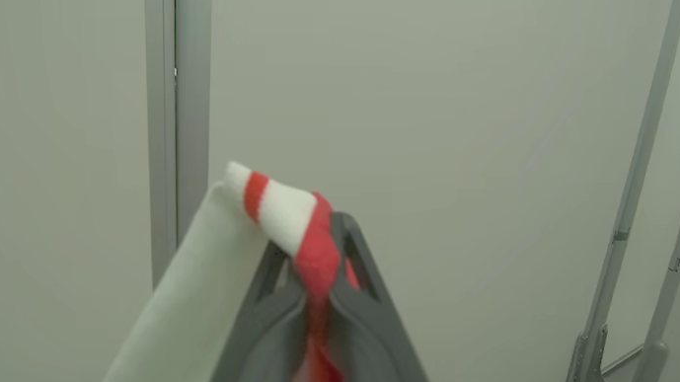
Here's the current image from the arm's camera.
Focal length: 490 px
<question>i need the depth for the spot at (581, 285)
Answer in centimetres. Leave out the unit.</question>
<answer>107.0</answer>
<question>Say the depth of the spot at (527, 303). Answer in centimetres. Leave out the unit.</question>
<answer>98.1</answer>
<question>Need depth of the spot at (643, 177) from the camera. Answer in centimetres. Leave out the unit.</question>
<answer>105.4</answer>
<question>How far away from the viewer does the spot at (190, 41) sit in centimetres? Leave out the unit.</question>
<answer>52.9</answer>
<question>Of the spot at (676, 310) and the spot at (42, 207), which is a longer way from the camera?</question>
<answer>spot at (676, 310)</answer>
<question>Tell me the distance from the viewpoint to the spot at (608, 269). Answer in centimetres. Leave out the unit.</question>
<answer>108.9</answer>
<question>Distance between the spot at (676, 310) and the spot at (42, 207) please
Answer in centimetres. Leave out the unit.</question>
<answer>112.4</answer>
